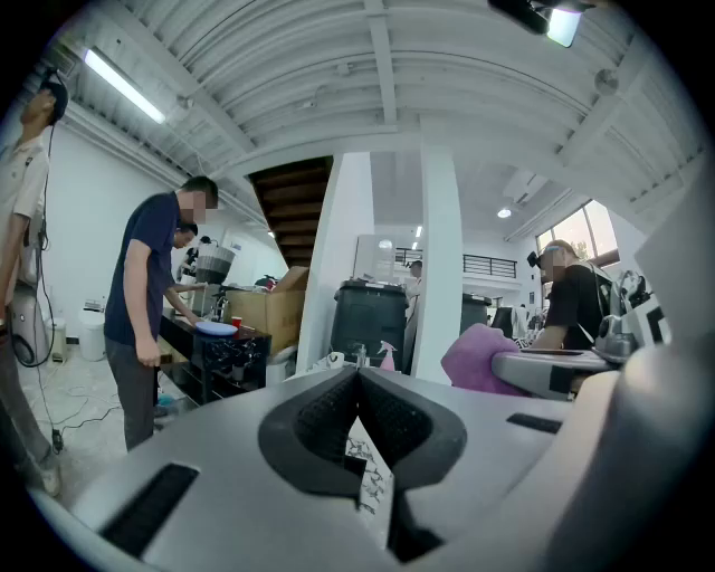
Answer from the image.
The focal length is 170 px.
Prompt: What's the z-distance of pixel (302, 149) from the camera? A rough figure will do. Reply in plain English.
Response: It's 148 cm away.

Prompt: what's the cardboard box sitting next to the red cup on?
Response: the cardboard box is on the black table.

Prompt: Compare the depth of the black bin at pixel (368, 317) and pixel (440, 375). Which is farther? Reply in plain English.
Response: Farther: the black bin at pixel (368, 317)

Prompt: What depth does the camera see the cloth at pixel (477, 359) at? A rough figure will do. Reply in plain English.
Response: I'd estimate 14 cm.

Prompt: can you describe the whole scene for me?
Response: it's a white indoor workspace with an exposed ceiling, seen through a fisheye lens with a gripper up front. several people are standing around, with a cluttered table on the left and dark bins near the middle. there's also a purple cloth and some equipment on the right.

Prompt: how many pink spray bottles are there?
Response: there's one pink spray bottle.

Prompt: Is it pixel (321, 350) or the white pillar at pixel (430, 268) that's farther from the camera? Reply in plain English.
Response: Pixel (321, 350) is further away.

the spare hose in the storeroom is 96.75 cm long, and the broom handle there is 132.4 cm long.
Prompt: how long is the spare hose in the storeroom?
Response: the spare hose is 96.75 cm long.

